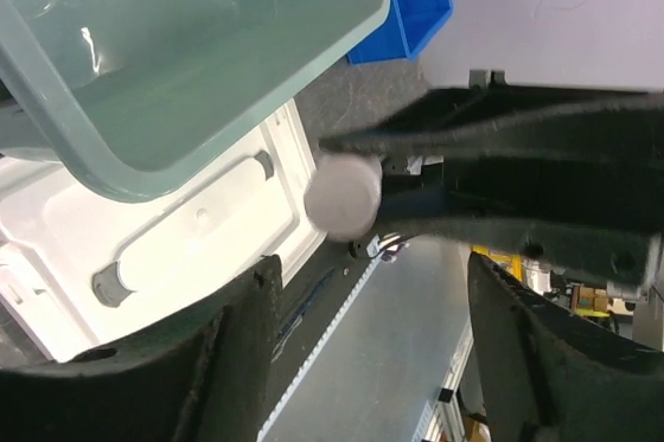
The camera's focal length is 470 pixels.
Does the end effector have to travel left to line up with the teal bin at (136, 79)? Answer yes or no.
yes
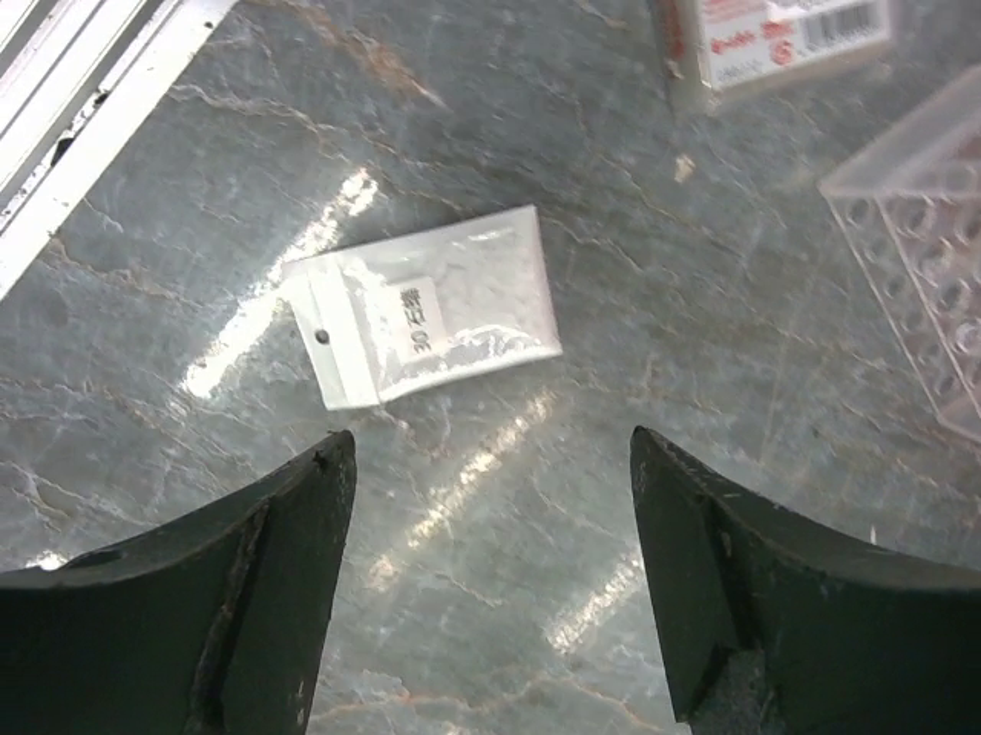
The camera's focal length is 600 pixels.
Does the end effector have to travel left to line up with the barcode label at (849, 23)? Answer yes or no.
no
